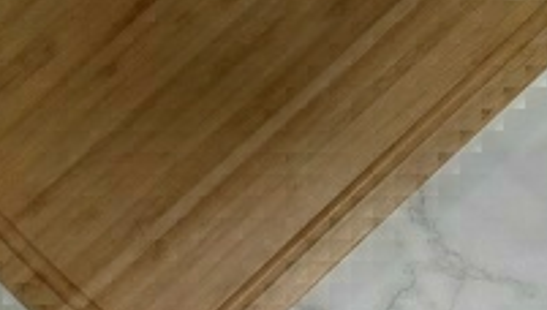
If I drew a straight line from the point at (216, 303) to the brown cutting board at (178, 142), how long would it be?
about 8.4 centimeters

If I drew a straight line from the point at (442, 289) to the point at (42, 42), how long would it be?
about 24.6 centimeters

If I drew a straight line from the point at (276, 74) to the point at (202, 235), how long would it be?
about 9.2 centimeters

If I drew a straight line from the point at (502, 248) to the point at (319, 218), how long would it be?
about 9.4 centimeters

